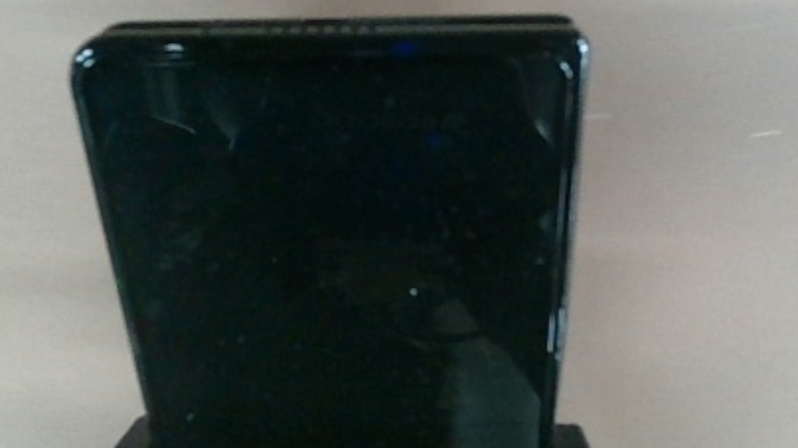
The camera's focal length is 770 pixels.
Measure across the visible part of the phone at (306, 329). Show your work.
Real size ≈ 7.0 cm
Edge pixels: (129, 329), (563, 329)
Apparent size = 563 - 129 = 434 px
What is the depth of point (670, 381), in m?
0.222
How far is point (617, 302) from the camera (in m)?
0.211
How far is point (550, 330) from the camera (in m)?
0.121
